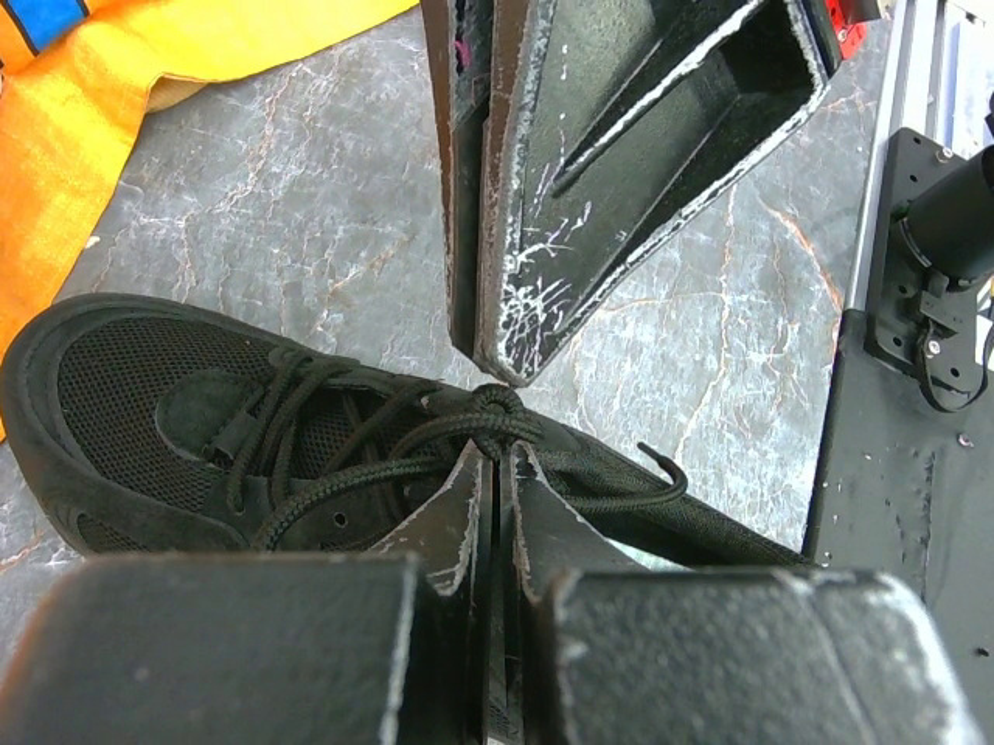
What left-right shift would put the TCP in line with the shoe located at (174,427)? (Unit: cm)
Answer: 9.2 cm left
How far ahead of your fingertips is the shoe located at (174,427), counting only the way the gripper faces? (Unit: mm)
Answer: 16 mm
